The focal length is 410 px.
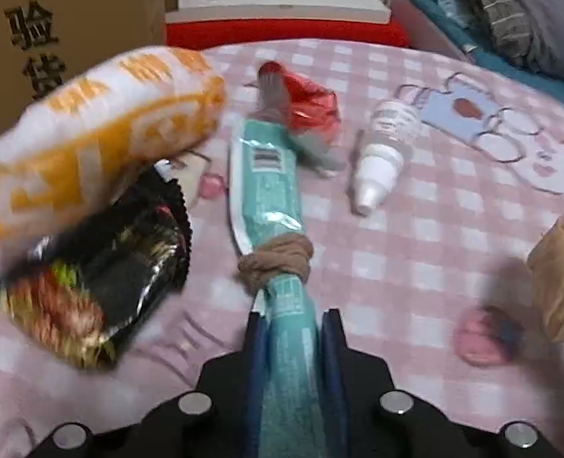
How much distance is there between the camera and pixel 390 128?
0.173m

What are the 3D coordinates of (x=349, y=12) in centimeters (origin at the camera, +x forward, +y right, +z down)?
(108.9, 19.9, -64.4)

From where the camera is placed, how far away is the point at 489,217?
17.5cm

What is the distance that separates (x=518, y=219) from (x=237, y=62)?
0.183 metres

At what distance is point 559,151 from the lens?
0.216m

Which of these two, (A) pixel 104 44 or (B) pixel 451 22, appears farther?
(B) pixel 451 22

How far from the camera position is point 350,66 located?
0.802ft

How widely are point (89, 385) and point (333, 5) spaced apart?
4.006ft

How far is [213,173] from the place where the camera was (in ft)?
0.581

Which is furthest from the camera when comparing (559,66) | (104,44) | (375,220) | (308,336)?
(559,66)

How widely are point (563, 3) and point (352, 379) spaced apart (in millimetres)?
1186

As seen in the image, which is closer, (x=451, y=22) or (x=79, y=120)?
(x=79, y=120)

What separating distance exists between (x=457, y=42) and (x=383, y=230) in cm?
106.6

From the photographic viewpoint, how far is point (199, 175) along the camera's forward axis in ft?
0.579

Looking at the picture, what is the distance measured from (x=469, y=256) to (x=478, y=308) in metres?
0.025

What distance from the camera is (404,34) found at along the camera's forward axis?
113.5cm

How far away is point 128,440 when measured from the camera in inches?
2.76

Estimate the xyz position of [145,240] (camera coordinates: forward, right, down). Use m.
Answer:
(0.133, -0.046, 0.004)

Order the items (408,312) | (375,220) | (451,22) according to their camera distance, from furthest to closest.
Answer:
(451,22) > (375,220) > (408,312)

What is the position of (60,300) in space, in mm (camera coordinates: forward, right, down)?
(113, -69, 23)

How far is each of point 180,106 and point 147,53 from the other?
0.030 metres

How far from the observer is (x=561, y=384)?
0.124 metres

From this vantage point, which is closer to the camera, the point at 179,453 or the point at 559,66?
the point at 179,453
